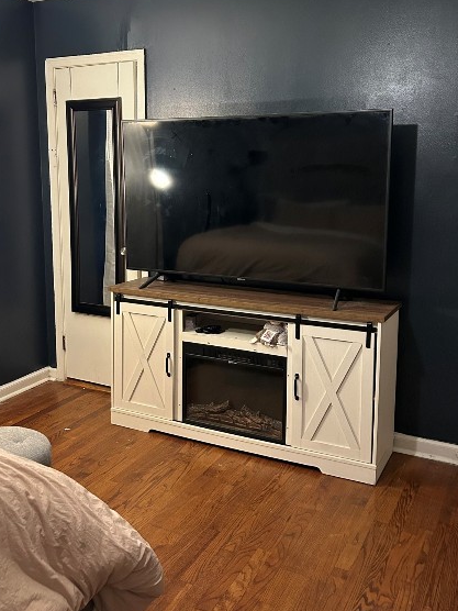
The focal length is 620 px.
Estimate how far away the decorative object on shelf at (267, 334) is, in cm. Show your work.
Edges: (251, 340), (287, 340)
Physical span ≈ 18.3 cm
Span in the image = 287 - 251 = 36 px
Distance from the camera = focal length · physical span / span in the image = 620 · 18.3 / 36 = 315.2 cm
